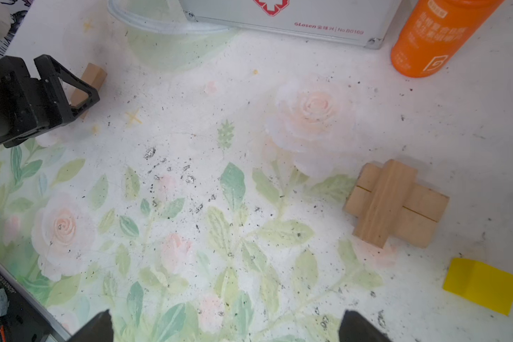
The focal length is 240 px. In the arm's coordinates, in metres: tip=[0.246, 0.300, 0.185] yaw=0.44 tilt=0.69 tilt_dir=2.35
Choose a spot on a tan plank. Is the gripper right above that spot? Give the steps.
Tan plank: pixel (396, 179)
Going straight down, the gripper lands at: (266, 266)
Error right in the image ≈ 0.124 m
Error up in the image ≈ 0.078 m
Image right, in the arm's axes = (cos(yaw), sin(yaw)) = (cos(0.44), sin(0.44)) = (0.905, 0.426)
Image up, in the arm's axes = (-sin(yaw), cos(yaw)) = (-0.426, 0.905)
Move = error right × image right + error up × image up = 0.124 × (0.905, 0.426) + 0.078 × (-0.426, 0.905) = (0.079, 0.123) m
New position = tip + move = (0.246, 0.300) + (0.079, 0.123) = (0.325, 0.423) m
Length of the move = √(0.079² + 0.123²) = 0.146 m
Lined up (within 0.02 m)? 0.146 ≥ 0.02, so no
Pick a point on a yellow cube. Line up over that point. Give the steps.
Yellow cube: pixel (476, 280)
Going straight down, the gripper lands at: (266, 266)
Error right in the image ≈ 0.171 m
Error up in the image ≈ -0.003 m
Image right, in the arm's axes = (cos(yaw), sin(yaw)) = (cos(0.44), sin(0.44)) = (0.905, 0.426)
Image up, in the arm's axes = (-sin(yaw), cos(yaw)) = (-0.426, 0.905)
Move = error right × image right + error up × image up = 0.171 × (0.905, 0.426) + (-0.003) × (-0.426, 0.905) = (0.156, 0.070) m
New position = tip + move = (0.246, 0.300) + (0.156, 0.070) = (0.402, 0.370) m
Length of the move = √(0.156² + 0.070²) = 0.171 m
Lined up already (within 0.02 m)? 0.171 ≥ 0.02, so no
